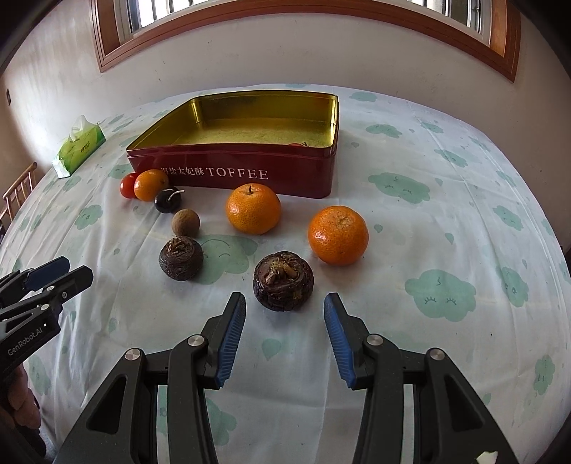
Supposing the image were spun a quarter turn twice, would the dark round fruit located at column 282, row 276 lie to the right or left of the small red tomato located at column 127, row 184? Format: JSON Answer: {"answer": "left"}
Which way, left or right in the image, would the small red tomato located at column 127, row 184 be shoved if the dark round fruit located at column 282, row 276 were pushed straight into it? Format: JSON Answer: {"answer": "left"}
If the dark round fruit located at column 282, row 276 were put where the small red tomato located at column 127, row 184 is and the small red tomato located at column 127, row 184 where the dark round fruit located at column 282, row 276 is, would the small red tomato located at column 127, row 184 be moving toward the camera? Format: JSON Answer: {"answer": "yes"}
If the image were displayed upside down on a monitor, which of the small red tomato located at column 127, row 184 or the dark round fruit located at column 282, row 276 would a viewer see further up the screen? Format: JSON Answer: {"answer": "the dark round fruit"}
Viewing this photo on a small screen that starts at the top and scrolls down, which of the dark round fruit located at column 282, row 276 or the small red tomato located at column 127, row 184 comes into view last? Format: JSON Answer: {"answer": "the dark round fruit"}
